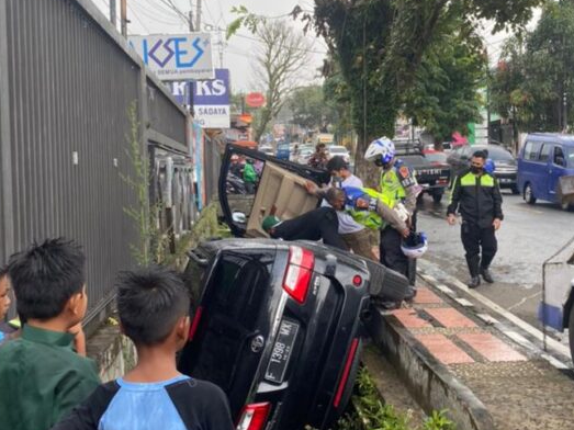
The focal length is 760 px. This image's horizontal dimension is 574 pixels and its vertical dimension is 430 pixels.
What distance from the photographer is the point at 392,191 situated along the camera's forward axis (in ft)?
25.6

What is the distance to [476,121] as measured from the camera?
32.6 m

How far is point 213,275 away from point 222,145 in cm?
2551

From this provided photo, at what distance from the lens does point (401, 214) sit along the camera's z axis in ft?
24.4

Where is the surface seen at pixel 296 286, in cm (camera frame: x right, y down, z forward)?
(6, 41, 439)

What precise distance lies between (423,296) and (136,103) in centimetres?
370

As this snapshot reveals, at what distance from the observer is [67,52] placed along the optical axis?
5.02 m

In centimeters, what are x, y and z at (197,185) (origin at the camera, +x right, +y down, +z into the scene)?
(-197, -64, 1687)

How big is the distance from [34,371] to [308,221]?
480 cm

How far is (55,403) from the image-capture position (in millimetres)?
2254

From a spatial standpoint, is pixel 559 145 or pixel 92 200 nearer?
pixel 92 200

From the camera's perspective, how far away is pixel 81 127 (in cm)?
537

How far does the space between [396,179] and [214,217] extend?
5.70 meters

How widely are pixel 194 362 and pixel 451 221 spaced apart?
5.49 metres

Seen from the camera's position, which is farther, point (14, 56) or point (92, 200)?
point (92, 200)

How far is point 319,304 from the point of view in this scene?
4471mm

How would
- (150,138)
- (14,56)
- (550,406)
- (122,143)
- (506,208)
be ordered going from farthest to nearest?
(506,208), (150,138), (122,143), (550,406), (14,56)

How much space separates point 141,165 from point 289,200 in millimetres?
1714

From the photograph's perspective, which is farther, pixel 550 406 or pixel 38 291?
pixel 550 406

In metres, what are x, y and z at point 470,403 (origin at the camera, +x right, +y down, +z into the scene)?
(0.99, 1.02, 4.08)

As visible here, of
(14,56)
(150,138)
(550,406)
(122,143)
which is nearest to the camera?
(14,56)

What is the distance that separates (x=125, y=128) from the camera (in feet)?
23.8

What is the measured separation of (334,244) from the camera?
268 inches
